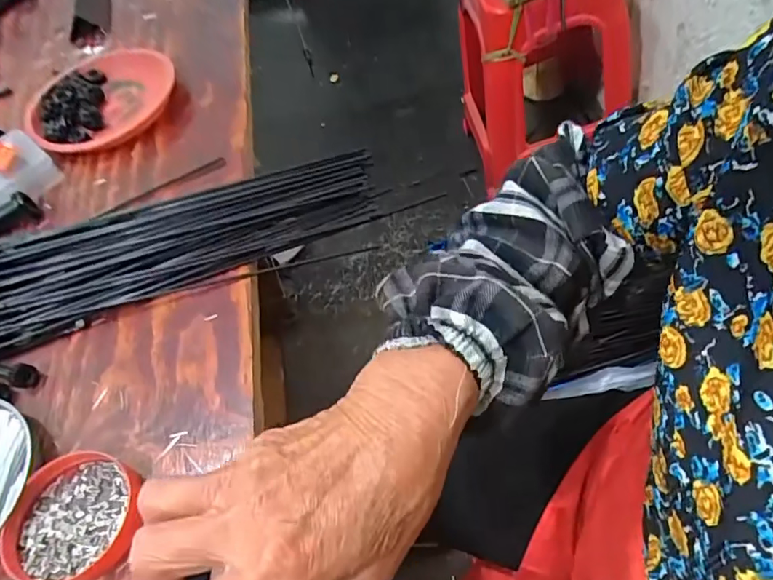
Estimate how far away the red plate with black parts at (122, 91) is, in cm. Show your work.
Endpoints: (34, 140), (172, 62)
Real size ~ 16.5 cm
Size in pixels = sqrt((172 - 34)**2 + (140 - 62)**2) = 159 px
Focal length ~ 530 px
Distance from the camera = focal length * real size / size in pixels = 530 * 16.5 / 159 = 55.0 cm
